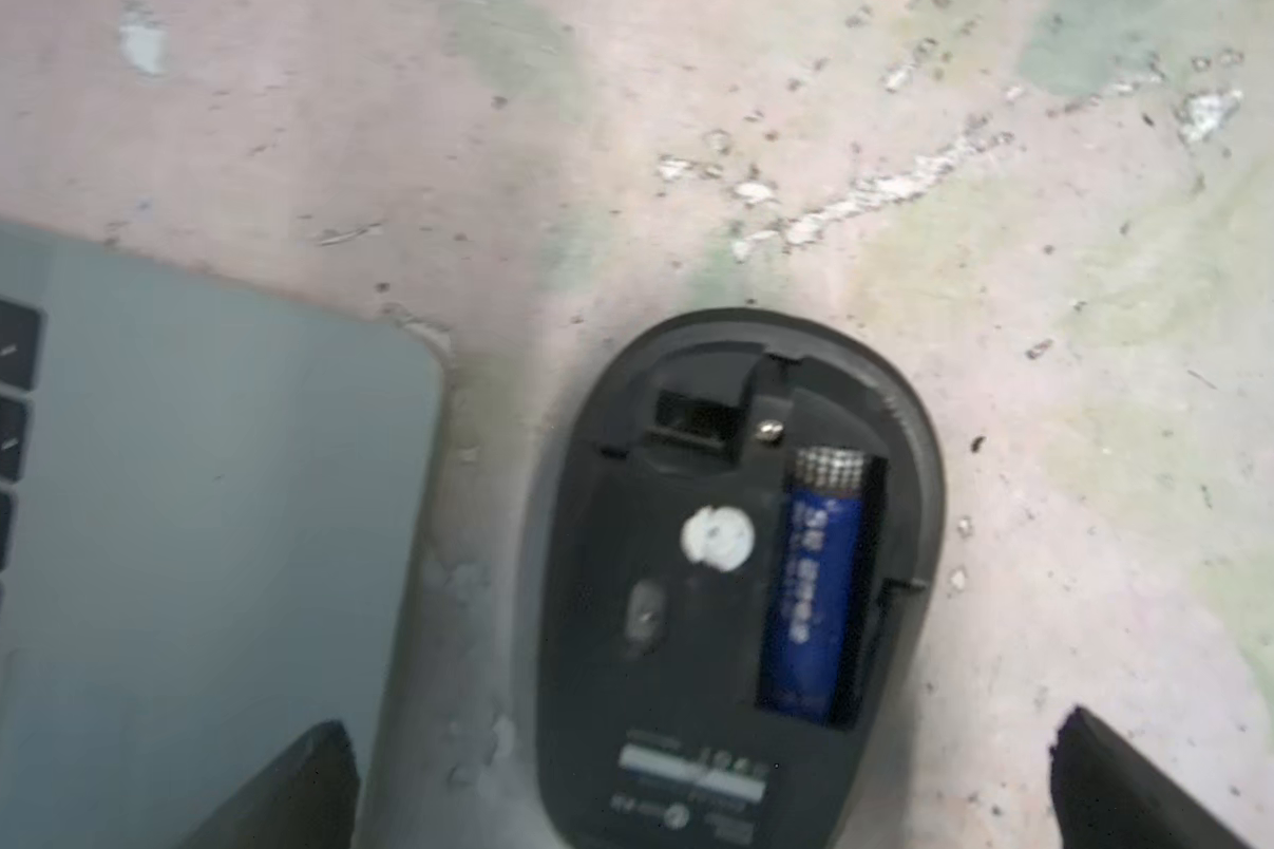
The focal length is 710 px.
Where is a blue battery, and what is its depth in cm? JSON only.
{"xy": [829, 473], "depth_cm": 10.7}
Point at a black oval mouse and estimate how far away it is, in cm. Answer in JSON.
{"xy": [752, 477], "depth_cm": 10.6}
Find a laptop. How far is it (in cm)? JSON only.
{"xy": [69, 469], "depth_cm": 15.2}
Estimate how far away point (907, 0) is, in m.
0.13
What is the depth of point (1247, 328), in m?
0.12
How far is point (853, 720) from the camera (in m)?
0.11
